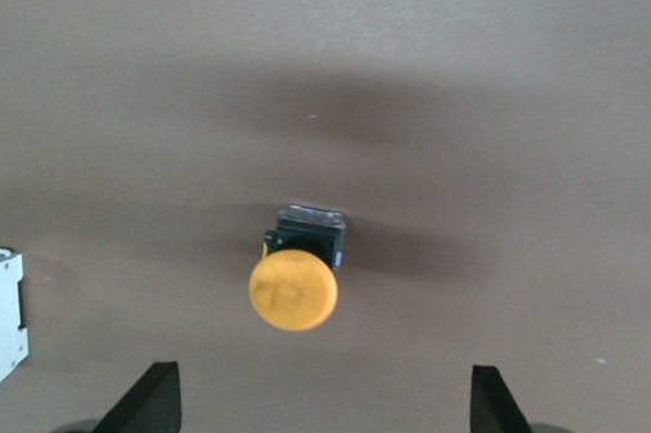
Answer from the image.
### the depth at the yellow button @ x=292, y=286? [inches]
About 8.5 inches.

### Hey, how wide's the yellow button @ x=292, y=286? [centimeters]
Somewhere near 3.8 centimeters.

